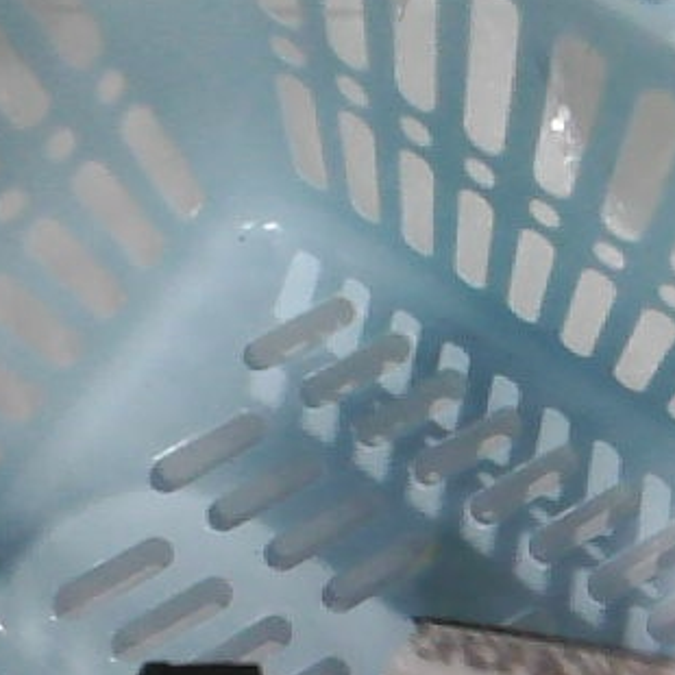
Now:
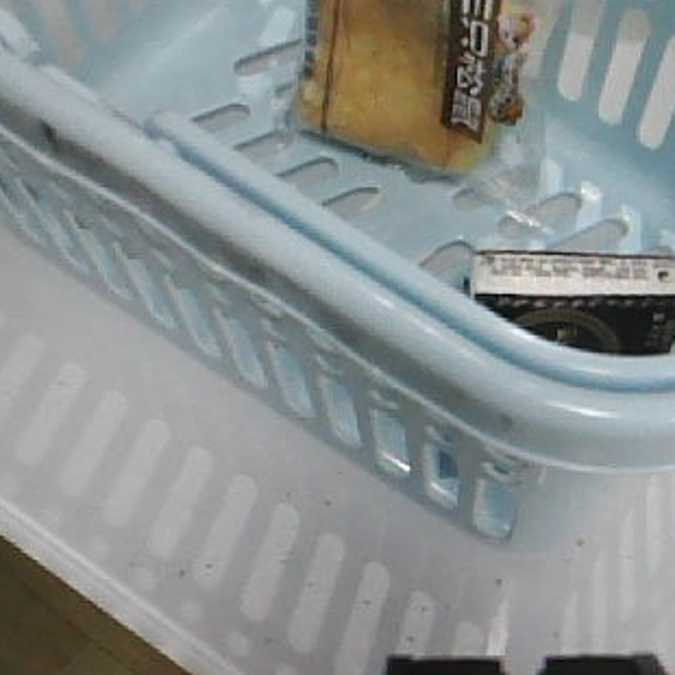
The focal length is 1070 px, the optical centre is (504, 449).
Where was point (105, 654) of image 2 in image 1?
hidden
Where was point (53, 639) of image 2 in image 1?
hidden
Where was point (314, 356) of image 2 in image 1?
out of view
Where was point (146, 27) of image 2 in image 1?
[126, 323]
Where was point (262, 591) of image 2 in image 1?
out of view
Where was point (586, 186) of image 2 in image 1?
out of view
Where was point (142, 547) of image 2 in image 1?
out of view
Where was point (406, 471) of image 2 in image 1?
out of view
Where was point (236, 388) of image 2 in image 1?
out of view
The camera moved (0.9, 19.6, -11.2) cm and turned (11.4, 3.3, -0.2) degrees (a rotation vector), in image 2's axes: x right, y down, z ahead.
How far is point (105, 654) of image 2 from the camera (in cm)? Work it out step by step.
Match in image 1: hidden, so can't triangulate
Depth by eye ≈ 118.0 cm
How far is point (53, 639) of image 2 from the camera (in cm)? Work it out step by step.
Match in image 1: hidden, so can't triangulate
Depth by eye ≈ 118.3 cm
